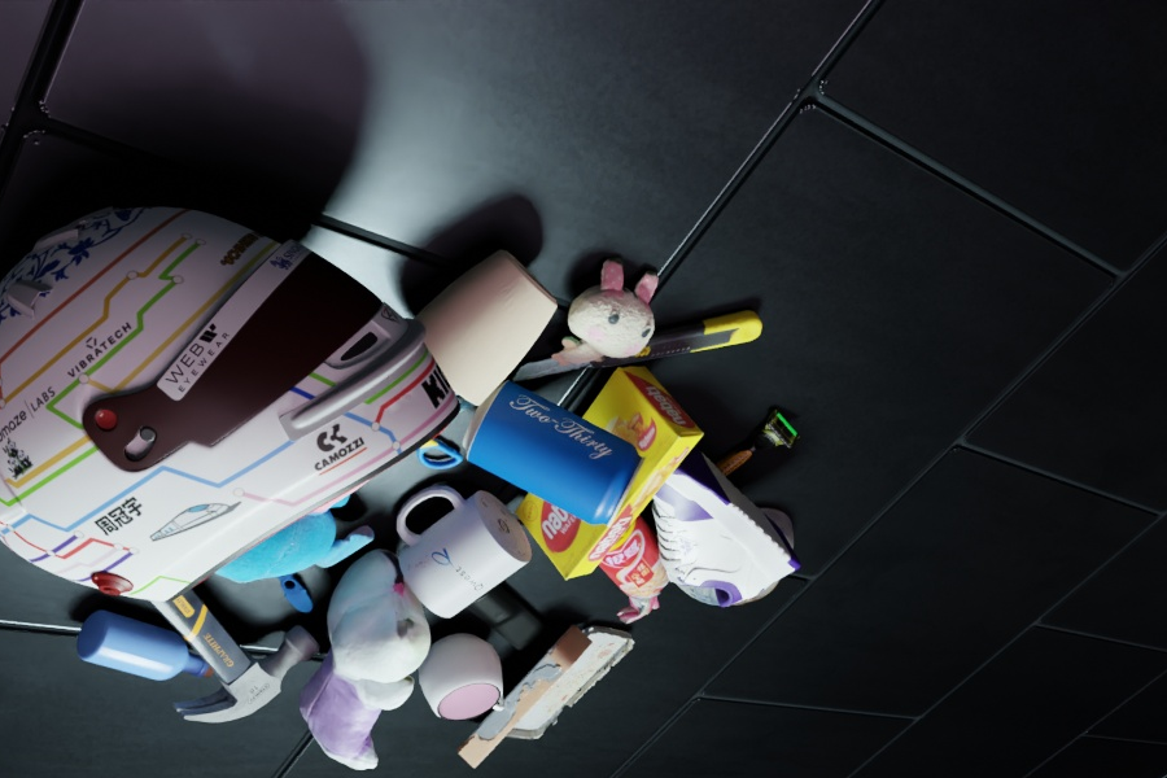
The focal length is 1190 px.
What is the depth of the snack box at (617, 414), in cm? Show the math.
Endpoints: (666, 388), (541, 550)
Actual span ≈ 19.2 cm
Span in pixels = √((666 - 541)² + (550 - 388)²) = 205 px
Distance from the camera = focal length · actual span / span in pixels = 1190 · 19.2 / 205 = 111.5 cm
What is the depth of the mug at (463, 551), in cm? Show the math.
Endpoints: (403, 581), (506, 506)
Actual span ≈ 12.1 cm
Span in pixels = √((506 - 403)² + (581 - 506)²) = 127 px
Distance from the camera = focal length · actual span / span in pixels = 1190 · 12.1 / 127 = 113.4 cm
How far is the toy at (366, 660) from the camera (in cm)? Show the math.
Endpoints: (396, 559), (330, 758)
Actual span ≈ 20.6 cm
Span in pixels = √((396 - 330)² + (758 - 559)²) = 210 px
Distance from the camera = focal length · actual span / span in pixels = 1190 · 20.6 / 210 = 116.7 cm
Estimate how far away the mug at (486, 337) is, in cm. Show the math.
Endpoints: (448, 383), (545, 288)
Actual span ≈ 10.9 cm
Span in pixels = √((545 - 448)² + (383 - 288)²) = 136 px
Distance from the camera = focal length · actual span / span in pixels = 1190 · 10.9 / 136 = 95.4 cm
